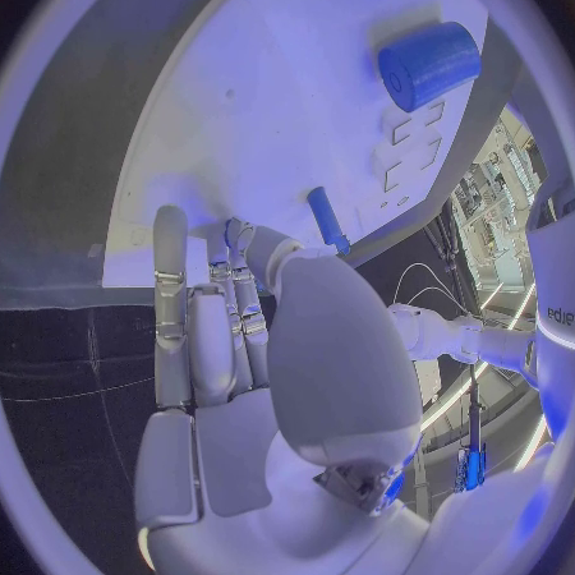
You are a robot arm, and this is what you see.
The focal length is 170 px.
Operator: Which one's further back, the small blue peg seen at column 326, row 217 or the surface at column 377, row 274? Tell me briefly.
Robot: Farther: the surface at column 377, row 274
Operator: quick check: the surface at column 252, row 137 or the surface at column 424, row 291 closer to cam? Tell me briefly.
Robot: Going with the surface at column 252, row 137.
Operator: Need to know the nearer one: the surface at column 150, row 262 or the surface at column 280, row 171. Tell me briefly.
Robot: That would be the surface at column 280, row 171.
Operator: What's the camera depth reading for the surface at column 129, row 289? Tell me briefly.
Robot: Close to 16.3 cm.
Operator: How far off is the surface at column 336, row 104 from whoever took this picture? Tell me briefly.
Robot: I'd estimate 8.1 cm.
